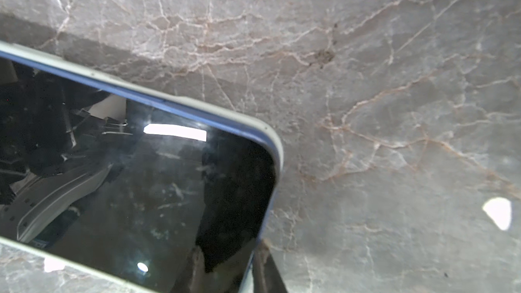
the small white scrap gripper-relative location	right: 10cm, up: 1cm and forward: 1cm
